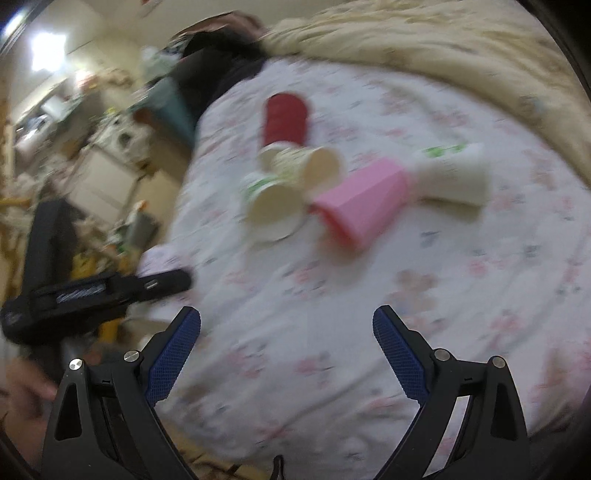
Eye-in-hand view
The camera is separated from the sheet at pixel 332,332 by 8.3 inches.
The spot at 355,92 appears at a camera distance of 14.3 inches.
Measured from the camera, the spot at 308,213 is 11.3 inches away.
Checking the spot at 115,126 against the spot at 258,327, the one with less depth is the spot at 258,327.
